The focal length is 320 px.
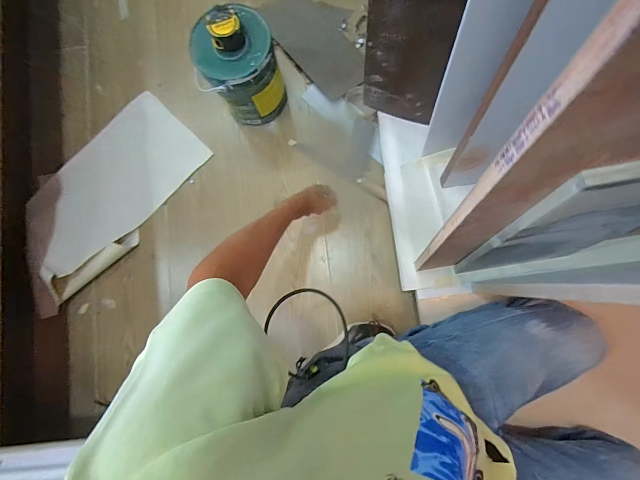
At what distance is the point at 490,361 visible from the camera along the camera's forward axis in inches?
18.56

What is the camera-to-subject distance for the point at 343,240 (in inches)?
31.86

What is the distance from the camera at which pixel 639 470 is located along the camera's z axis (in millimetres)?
524

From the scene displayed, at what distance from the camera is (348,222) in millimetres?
808

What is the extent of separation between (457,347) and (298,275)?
1.358 ft

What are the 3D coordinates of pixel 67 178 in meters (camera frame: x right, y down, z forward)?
(-0.663, -0.162, 0.860)

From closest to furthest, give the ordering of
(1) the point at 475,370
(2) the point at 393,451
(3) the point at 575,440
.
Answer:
(2) the point at 393,451 → (1) the point at 475,370 → (3) the point at 575,440

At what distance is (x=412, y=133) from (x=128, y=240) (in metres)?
0.744

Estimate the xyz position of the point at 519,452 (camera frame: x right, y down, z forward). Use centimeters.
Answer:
(30.7, 32.7, 49.8)

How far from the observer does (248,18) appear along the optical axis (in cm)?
68.5

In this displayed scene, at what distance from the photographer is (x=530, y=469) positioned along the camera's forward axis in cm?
47.6

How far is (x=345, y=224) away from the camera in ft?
2.656

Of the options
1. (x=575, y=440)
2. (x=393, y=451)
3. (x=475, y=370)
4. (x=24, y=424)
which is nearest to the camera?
(x=393, y=451)

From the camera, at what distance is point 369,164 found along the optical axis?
2.685 feet

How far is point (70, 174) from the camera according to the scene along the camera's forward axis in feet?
2.809

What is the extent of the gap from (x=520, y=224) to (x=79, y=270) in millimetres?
921

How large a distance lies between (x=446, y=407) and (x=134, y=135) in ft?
3.102

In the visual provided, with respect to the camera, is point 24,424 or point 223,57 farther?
point 24,424

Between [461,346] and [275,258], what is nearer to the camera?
[461,346]

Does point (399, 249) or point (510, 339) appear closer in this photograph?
point (510, 339)

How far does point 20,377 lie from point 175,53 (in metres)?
0.909

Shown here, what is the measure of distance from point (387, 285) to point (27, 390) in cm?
88.5

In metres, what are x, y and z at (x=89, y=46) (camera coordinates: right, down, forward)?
(-0.679, -0.572, 0.962)
